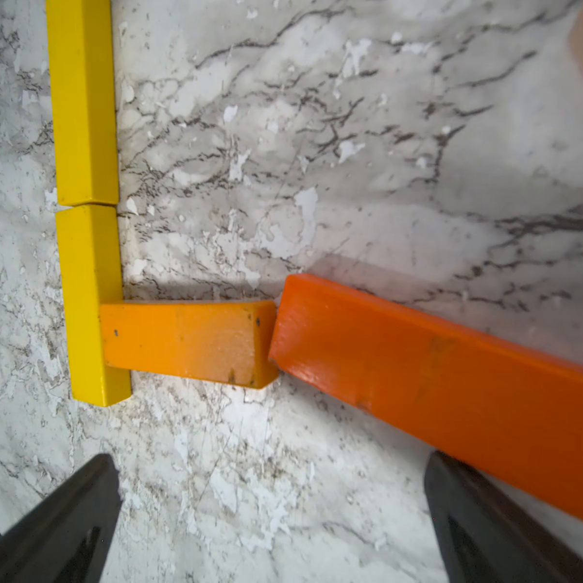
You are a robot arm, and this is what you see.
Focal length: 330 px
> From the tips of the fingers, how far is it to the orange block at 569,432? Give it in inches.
Approximately 2.9 inches.
